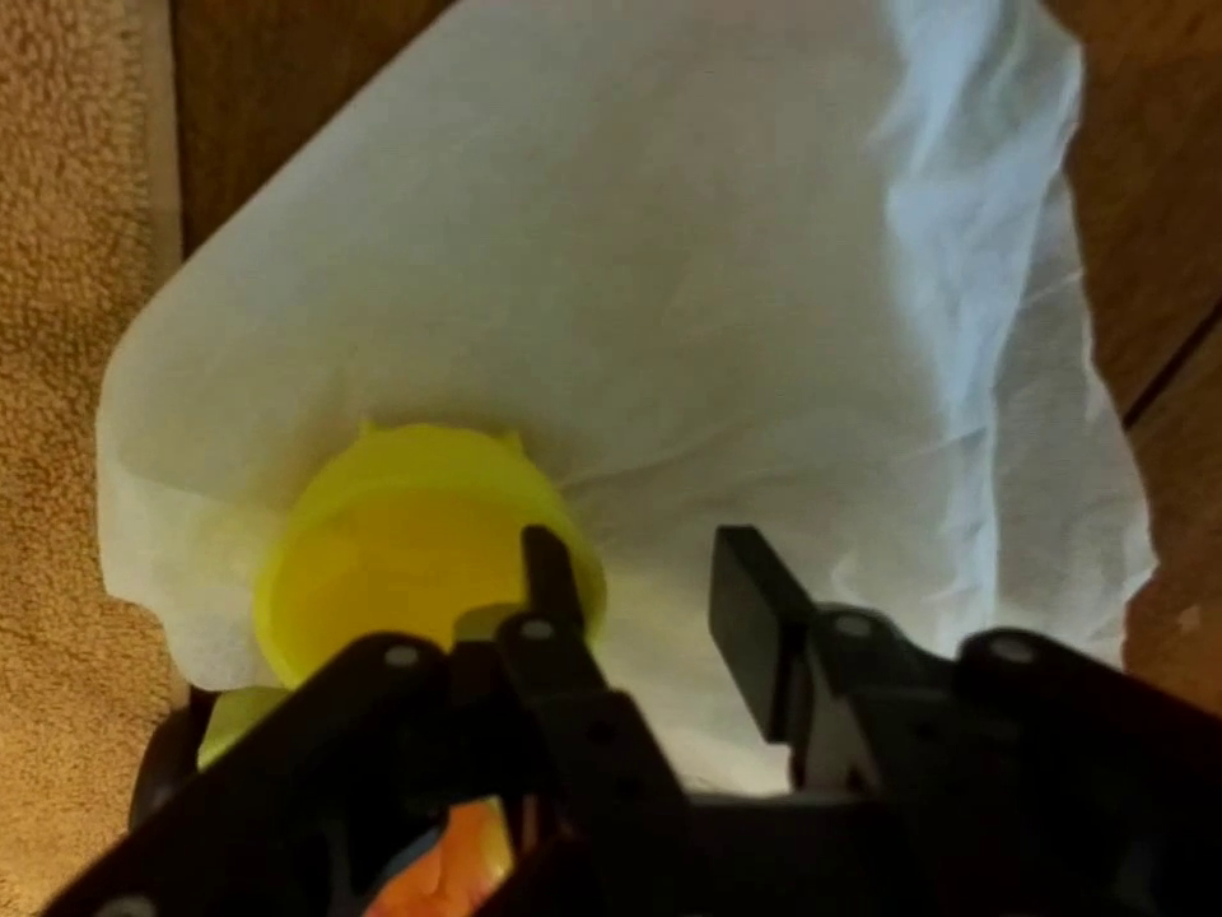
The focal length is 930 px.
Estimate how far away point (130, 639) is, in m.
0.21
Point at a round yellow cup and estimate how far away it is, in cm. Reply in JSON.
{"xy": [387, 562], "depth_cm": 16.8}
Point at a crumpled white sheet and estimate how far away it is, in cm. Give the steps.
Location: (648, 280)
Opposite edges: (102, 396), (1110, 396)
Span in the image = 1110 - 102 = 1008 px
True span ≈ 17.9 cm
Distance from the camera = focal length × true span / span in the image = 930 × 17.9 / 1008 = 16.5 cm
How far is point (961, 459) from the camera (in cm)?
16.7
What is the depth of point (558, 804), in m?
0.09
